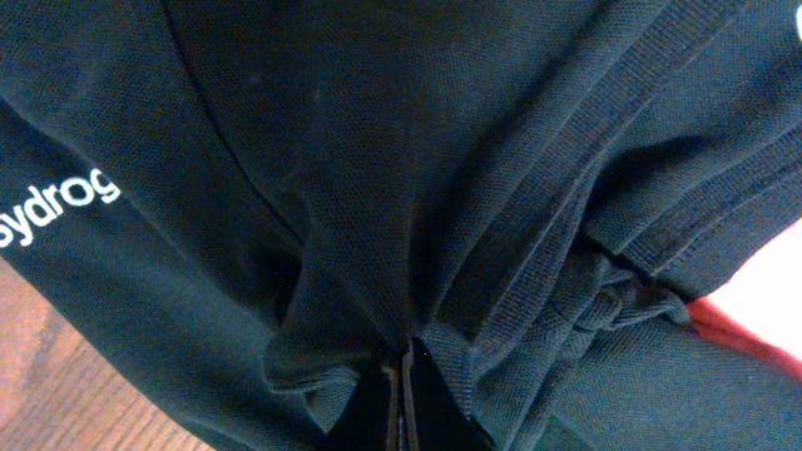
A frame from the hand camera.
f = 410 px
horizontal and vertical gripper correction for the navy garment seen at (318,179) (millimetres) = left 18, up 42
